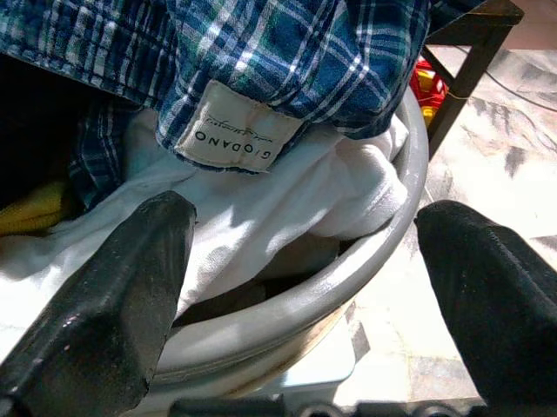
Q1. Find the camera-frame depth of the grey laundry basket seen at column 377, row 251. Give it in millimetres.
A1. 152

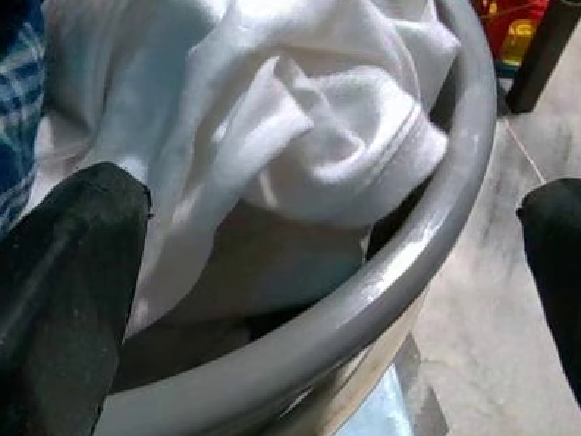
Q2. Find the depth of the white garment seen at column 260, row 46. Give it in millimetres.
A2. 132

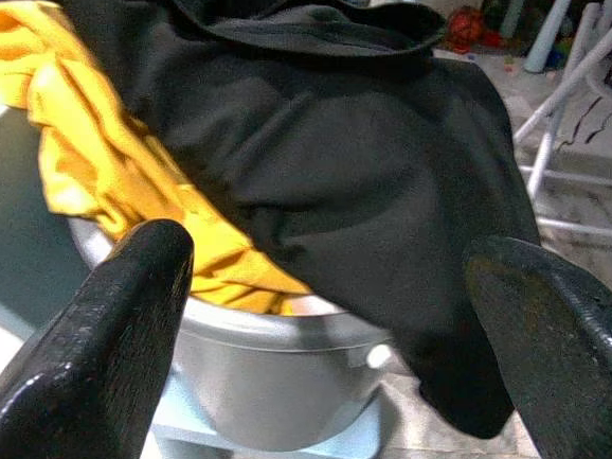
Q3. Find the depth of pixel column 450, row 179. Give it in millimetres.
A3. 226

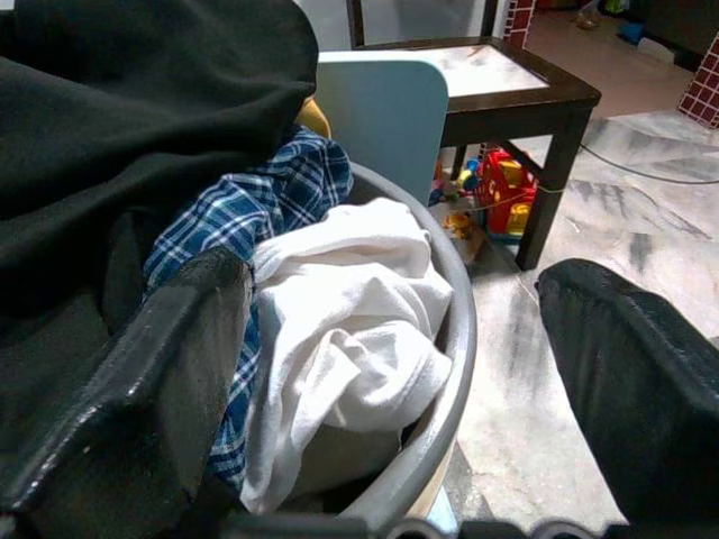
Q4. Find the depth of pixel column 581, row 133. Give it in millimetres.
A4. 849

